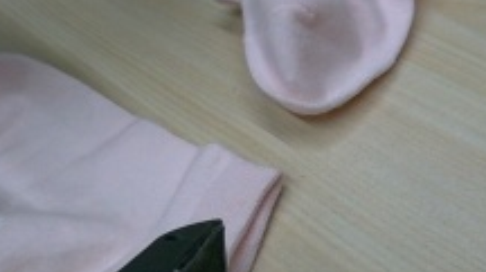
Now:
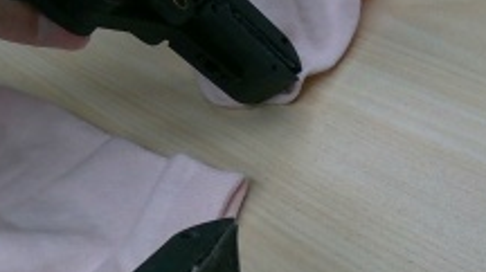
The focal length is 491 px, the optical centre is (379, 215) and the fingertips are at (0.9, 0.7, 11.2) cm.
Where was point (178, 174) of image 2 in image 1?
[210, 165]
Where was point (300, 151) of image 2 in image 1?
[340, 150]
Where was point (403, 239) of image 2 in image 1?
[449, 253]
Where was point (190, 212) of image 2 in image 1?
[221, 206]
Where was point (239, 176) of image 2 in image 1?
[275, 172]
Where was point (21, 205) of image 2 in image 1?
[40, 186]
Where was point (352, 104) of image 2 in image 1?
[395, 103]
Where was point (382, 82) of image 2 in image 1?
[429, 82]
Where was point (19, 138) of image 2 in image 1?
[38, 112]
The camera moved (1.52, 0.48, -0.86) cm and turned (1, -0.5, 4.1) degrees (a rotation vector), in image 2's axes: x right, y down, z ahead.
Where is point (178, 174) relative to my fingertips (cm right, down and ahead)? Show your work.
Match in image 1: (210, 165)
Lens distortion: small
Without the rotation = (210, 165) rotated by (-1, 0.5, -4.1) degrees = (212, 186)
Shift in x = 212 - 178 = 34 px
Pixels from centre = 212 - 379 = -167 px
Depth = (focal length · move right - pixels from centre · move ahead) / shift = (491 · 1.52 - (-167) · (-0.86)) / 34 = (746.32 - 143.62) / 34 = 602.7 / 34 = 17.7 cm
Right of the camera = (x - centre x) · depth / focal length = (178 - 379) · 17.7 / 491 = -7.2 cm
Down from the camera = (y - centre y) · depth / focal length = (174 - 215) · 17.7 / 491 = -1.5 cm
From the fingertips = (right, down, depth) - fingertips = (-7.2, -1.5, 17.7) - (0.9, 0.7, 11.2) = (-8.1, -2.2, 6.5) cm
Between the fingers? no
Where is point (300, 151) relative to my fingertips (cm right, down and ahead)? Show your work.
Match in image 1: (340, 150)
Lens distortion: small
Without the rotation = (340, 150) rotated by (-1, 0.5, -4.1) degrees = (340, 162)
Shift in x = 340 - 300 = 40 px
Pixels from centre = 340 - 379 = -39 px
Depth = (focal length · move right - pixels from centre · move ahead) / shift = (491 · 1.52 - (-39) · (-0.86)) / 40 = (746.32 - 33.54) / 40 = 712.78 / 40 = 17.8 cm
Right of the camera = (x - centre x) · depth / focal length = (300 - 379) · 17.8 / 491 = -2.9 cm
Down from the camera = (y - centre y) · depth / focal length = (151 - 215) · 17.8 / 491 = -2.3 cm
From the fingertips = (right, down, depth) - fingertips = (-2.9, -2.3, 17.8) - (0.9, 0.7, 11.2) = (-3.8, -3.0, 6.6) cm
Between the fingers? no
